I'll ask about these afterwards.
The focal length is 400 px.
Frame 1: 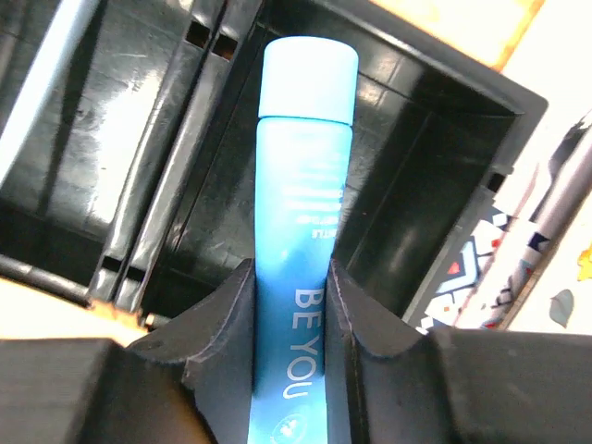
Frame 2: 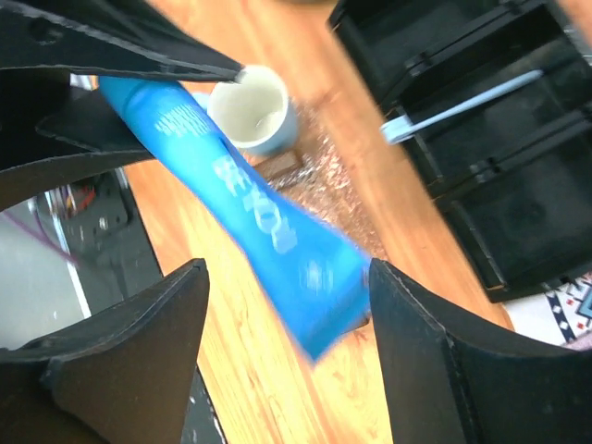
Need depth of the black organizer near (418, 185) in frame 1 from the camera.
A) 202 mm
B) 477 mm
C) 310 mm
A) 202 mm
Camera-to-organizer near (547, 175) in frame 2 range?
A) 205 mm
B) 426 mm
B) 426 mm
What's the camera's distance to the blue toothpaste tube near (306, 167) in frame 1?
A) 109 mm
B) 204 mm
A) 109 mm
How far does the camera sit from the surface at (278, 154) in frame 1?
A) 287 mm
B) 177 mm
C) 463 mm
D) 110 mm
D) 110 mm
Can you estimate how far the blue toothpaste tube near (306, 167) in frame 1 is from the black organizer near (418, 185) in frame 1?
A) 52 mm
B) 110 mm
B) 110 mm
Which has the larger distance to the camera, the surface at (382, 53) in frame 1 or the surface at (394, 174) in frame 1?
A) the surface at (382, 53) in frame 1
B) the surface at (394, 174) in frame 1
B) the surface at (394, 174) in frame 1
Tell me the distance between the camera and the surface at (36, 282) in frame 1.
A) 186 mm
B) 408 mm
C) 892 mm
A) 186 mm
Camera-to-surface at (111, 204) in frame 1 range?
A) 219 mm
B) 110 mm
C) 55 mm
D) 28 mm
A) 219 mm
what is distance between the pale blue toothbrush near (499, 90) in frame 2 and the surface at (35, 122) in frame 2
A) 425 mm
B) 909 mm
A) 425 mm
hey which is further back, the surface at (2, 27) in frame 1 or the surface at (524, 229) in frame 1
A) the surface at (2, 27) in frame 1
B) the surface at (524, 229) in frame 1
B) the surface at (524, 229) in frame 1
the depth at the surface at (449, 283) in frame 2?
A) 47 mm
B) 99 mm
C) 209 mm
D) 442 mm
D) 442 mm
